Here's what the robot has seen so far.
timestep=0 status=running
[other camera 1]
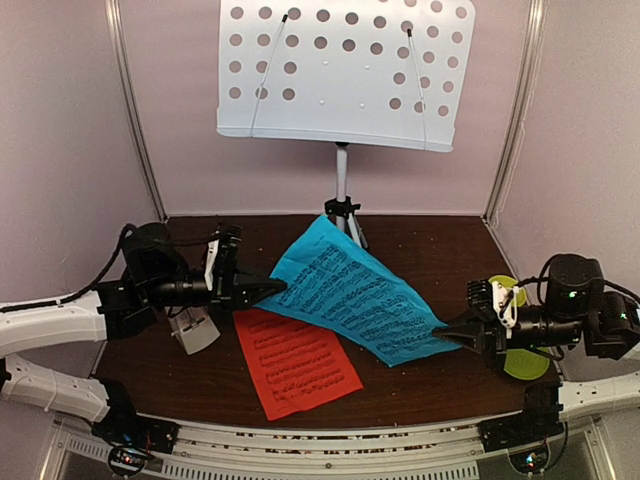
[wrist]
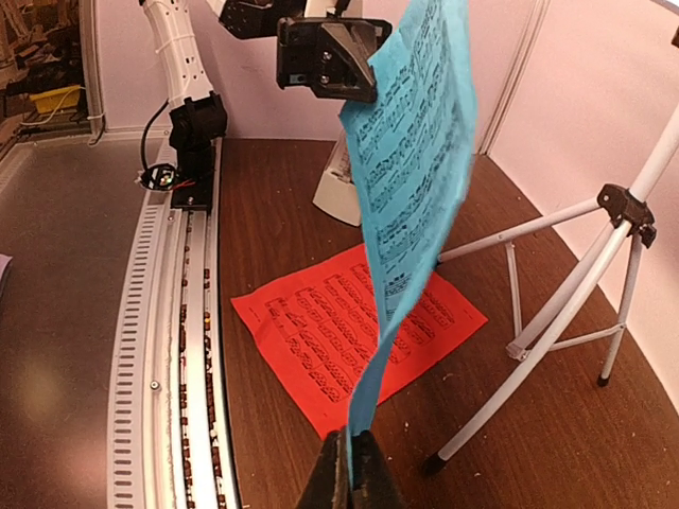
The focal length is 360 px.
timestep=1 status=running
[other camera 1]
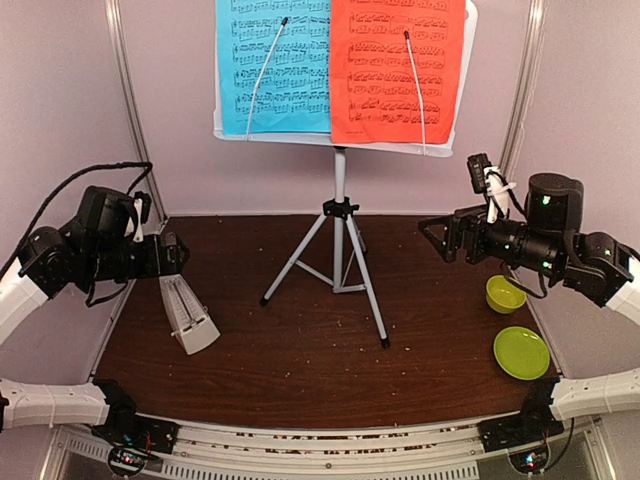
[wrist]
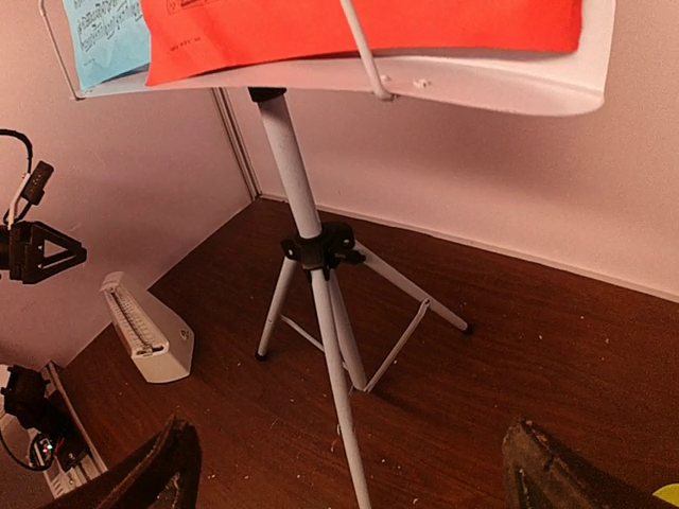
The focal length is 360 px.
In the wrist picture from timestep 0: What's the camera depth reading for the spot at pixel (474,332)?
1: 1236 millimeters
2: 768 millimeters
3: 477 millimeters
3: 477 millimeters
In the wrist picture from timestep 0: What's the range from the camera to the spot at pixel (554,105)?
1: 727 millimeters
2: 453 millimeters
1: 727 millimeters
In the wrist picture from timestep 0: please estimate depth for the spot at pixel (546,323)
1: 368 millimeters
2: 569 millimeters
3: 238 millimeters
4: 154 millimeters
1: 368 millimeters
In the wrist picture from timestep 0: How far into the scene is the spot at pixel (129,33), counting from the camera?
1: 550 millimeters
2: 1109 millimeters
1: 550 millimeters
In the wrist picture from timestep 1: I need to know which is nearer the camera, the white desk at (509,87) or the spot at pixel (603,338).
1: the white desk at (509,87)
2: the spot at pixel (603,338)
1: the white desk at (509,87)
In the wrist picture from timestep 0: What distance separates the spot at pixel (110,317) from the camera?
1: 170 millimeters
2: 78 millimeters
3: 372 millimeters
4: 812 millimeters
3: 372 millimeters
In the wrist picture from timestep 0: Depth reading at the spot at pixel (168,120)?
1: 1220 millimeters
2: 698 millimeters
2: 698 millimeters
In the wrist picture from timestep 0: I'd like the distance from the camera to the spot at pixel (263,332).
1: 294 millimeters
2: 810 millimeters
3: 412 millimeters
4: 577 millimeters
3: 412 millimeters
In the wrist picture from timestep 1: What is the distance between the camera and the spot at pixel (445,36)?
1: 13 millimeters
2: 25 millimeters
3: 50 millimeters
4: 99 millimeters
4: 99 millimeters
